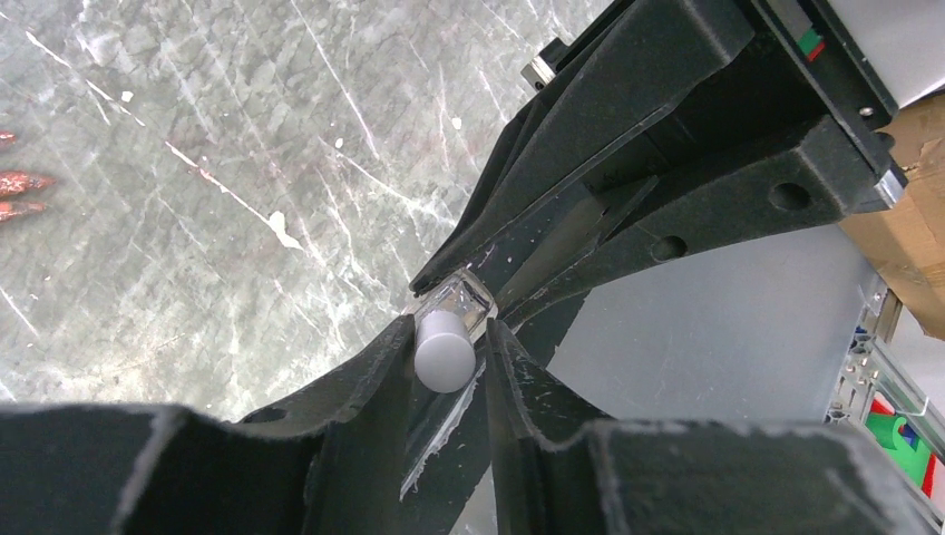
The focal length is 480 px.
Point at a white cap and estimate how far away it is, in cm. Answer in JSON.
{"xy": [444, 359], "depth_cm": 11.8}
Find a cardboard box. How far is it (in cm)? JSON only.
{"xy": [897, 234], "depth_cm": 59.0}
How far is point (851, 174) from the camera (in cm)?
10.4
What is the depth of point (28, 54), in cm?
30.3
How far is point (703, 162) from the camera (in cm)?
12.1
